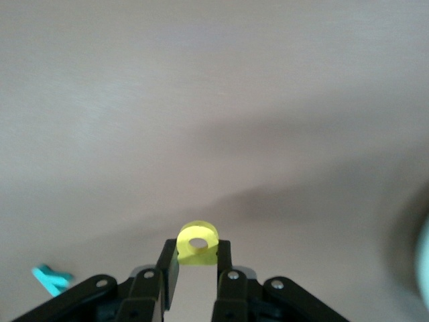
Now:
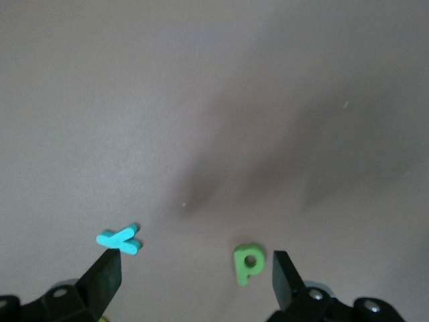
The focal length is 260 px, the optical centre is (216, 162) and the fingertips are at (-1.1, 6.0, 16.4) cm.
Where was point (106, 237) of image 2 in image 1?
[43, 274]
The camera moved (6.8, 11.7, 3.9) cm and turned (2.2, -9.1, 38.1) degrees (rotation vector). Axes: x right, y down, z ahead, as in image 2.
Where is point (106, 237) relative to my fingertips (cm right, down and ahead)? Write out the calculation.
Match in image 1: (43, 274)
Lens distortion: small
Corrected for the turn = (43, 274) rotated by (-2.2, 9.1, -38.1) degrees = (193, 346)
Shift in y = 346 - 237 = 109 px
Pixels from centre = 346 - 162 = 184 px
Depth = (focal length · move down - pixels from centre · move ahead) / shift = (260 · 11.7 - 184 · 3.9) / 109 = (3042 - 717.6) / 109 = 2324.4 / 109 = 21.3 cm
Right of the camera = (x - centre x) · depth / focal length = (106 - 216) · 21.3 / 260 = -9.0 cm
Down from the camera = (y - centre y) · depth / focal length = (237 - 162) · 21.3 / 260 = 6.1 cm
From the fingertips = (right, down, depth) - fingertips = (-9.0, 6.1, 21.3) - (-1.1, 6.0, 16.4) = (-7.9, 0.1, 4.9) cm
Would the fingertips close on that exact spot? no
